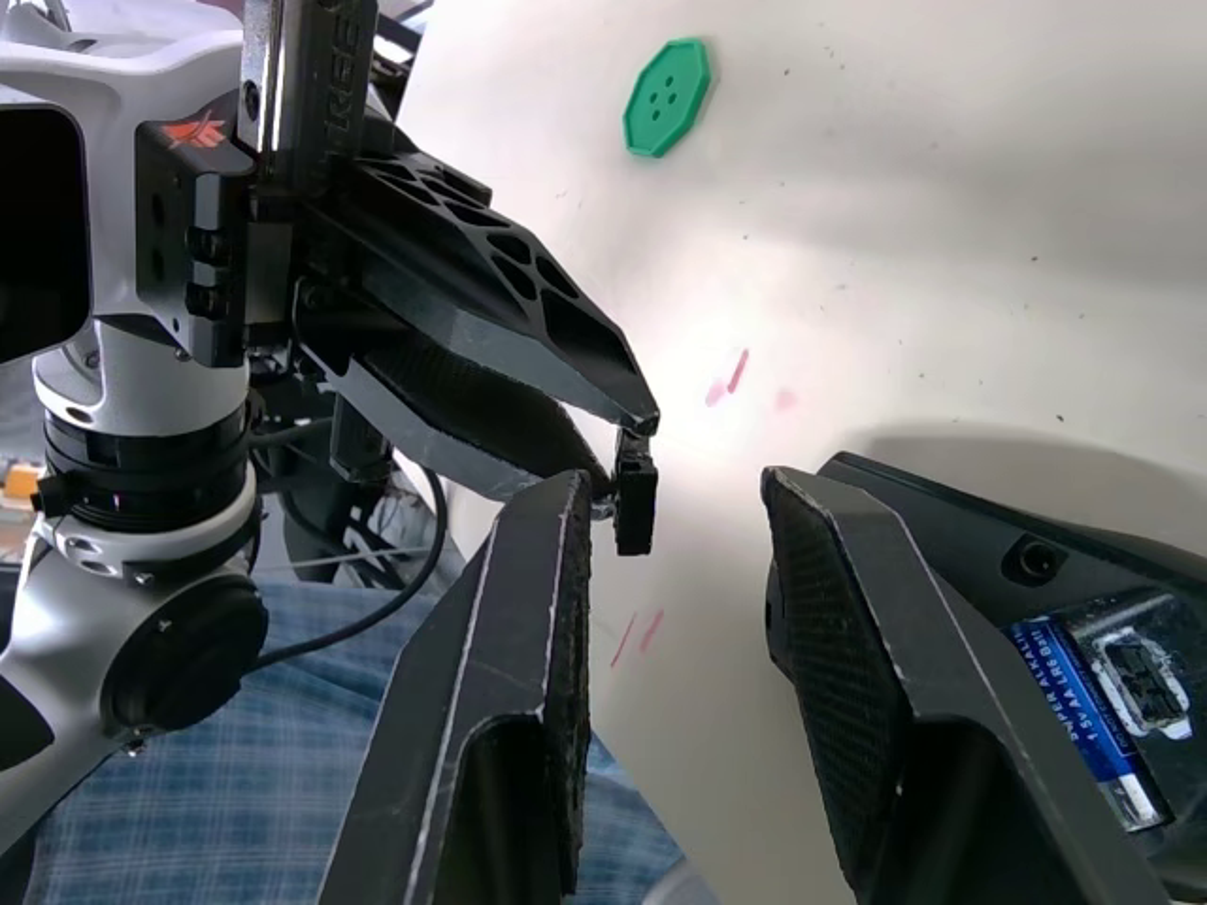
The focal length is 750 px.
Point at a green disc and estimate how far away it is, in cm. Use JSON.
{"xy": [662, 119], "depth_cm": 28.8}
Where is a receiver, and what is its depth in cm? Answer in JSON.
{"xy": [630, 508], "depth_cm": 10.4}
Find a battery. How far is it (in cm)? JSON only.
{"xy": [1077, 702], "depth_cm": 12.7}
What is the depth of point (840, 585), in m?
0.071
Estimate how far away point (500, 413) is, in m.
0.120
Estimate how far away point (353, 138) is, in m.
0.124
